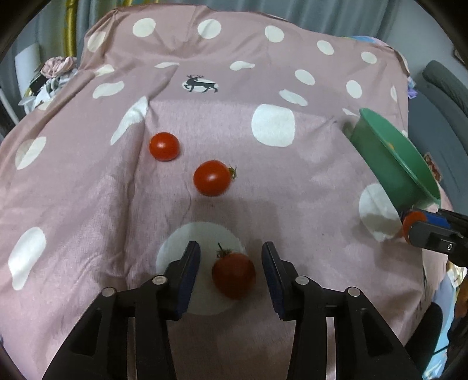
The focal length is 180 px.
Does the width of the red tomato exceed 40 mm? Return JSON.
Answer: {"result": false}
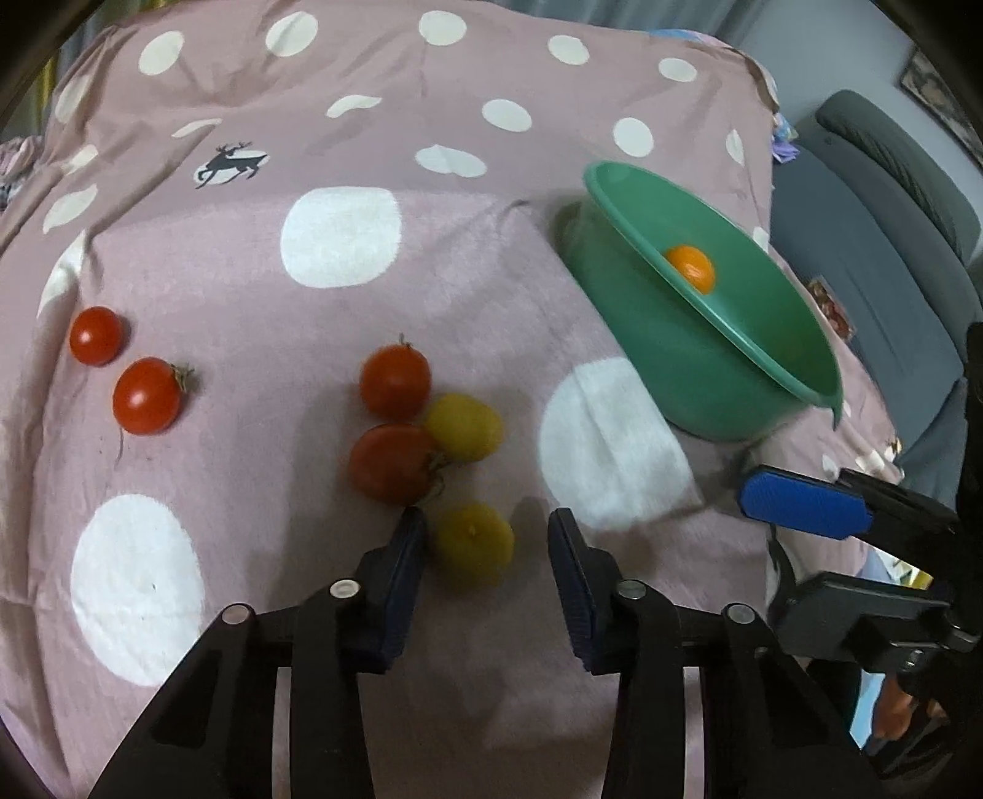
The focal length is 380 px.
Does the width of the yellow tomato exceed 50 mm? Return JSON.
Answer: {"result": false}
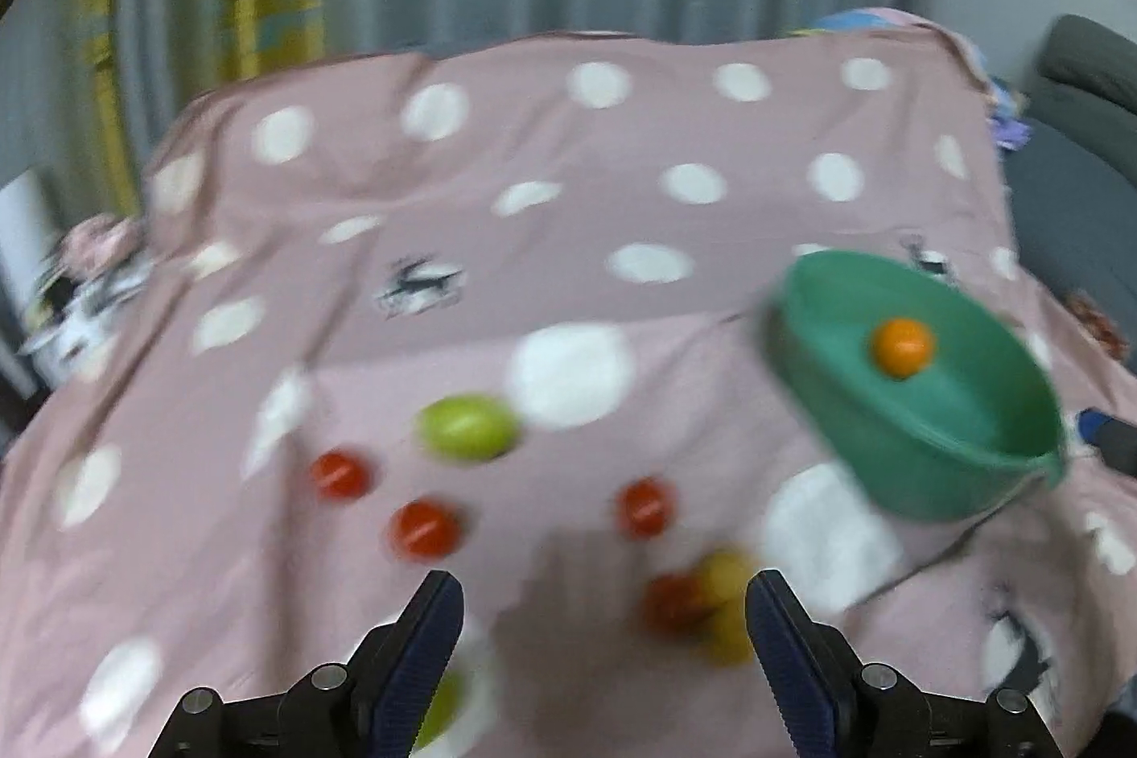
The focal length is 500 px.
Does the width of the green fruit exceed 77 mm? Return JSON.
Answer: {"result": false}
